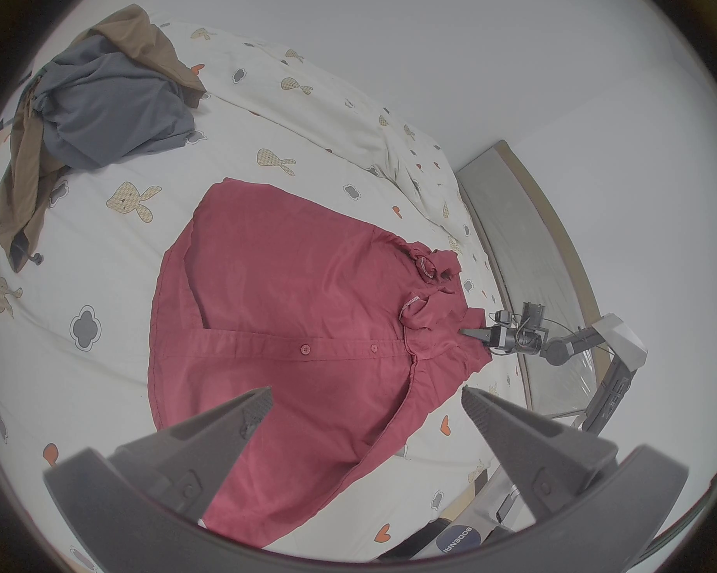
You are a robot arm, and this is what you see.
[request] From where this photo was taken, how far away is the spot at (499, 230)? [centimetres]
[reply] 91.7cm
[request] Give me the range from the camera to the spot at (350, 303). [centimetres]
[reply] 30.3cm
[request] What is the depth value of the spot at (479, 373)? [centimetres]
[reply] 48.0cm
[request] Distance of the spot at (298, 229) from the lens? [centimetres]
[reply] 29.7cm
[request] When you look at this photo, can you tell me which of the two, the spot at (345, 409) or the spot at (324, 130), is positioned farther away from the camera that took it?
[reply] The spot at (324, 130)
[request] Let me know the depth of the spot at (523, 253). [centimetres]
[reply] 79.4cm
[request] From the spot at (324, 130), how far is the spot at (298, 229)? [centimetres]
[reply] 33.4cm
